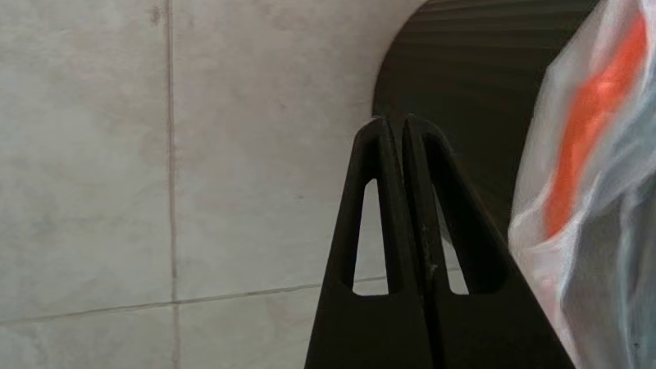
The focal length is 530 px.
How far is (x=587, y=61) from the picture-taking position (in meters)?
0.13

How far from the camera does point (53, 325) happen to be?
36.0 cm

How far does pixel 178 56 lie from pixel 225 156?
72 millimetres

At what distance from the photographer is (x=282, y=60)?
35.6cm

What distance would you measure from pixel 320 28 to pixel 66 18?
0.507 feet

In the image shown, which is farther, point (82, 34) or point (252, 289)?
point (252, 289)

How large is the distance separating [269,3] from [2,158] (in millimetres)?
187

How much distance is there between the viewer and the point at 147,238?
0.36m

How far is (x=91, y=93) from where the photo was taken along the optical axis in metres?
0.33

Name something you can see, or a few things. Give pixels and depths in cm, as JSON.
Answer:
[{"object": "bin", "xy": [473, 77], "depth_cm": 26.6}]

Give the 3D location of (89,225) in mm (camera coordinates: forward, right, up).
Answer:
(349, -152, -26)

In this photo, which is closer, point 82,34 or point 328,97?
point 82,34

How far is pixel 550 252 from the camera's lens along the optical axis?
13.9 centimetres

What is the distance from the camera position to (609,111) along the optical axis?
12.7 cm

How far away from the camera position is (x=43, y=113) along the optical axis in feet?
1.05

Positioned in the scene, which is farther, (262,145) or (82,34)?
(262,145)

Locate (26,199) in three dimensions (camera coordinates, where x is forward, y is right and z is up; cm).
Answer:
(33.3, -18.4, -0.9)

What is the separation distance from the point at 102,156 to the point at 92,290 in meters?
0.09
